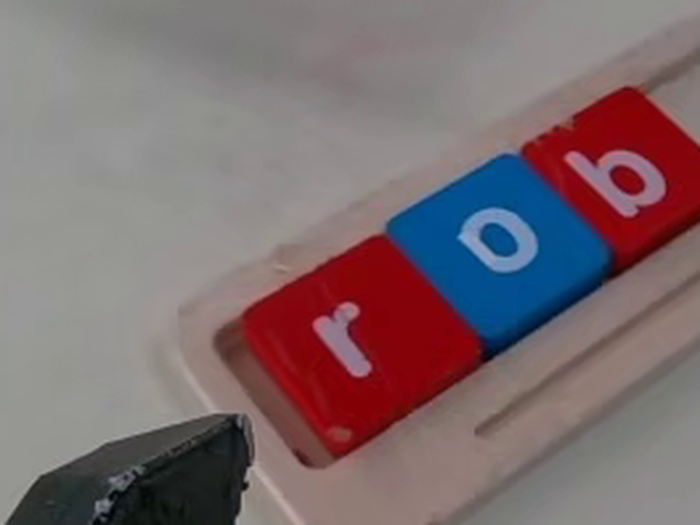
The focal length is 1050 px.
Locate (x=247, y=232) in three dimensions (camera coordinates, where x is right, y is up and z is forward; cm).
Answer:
(-1.7, 0.5, 19.0)

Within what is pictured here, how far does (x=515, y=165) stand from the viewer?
190 mm

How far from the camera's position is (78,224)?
19.2 cm

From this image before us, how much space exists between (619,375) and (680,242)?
0.030m

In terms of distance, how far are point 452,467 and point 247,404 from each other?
0.111 ft

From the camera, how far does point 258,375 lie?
0.171 metres

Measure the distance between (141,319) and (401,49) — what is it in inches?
3.02

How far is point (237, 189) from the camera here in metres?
0.196

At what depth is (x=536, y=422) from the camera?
16.7 centimetres

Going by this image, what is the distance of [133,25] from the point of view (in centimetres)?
21.9

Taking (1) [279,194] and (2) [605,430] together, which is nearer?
(2) [605,430]

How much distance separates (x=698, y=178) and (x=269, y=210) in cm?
7.8

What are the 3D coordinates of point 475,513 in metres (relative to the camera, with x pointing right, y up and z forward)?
(0.020, -0.039, 0.161)

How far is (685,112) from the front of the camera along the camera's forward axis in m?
0.204

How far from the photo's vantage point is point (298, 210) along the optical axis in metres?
0.193

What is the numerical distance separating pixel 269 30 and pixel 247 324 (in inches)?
2.82

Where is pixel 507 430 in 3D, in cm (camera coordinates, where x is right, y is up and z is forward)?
(2.5, -2.7, 16.6)

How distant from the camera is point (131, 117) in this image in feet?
0.675

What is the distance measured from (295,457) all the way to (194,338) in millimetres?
28
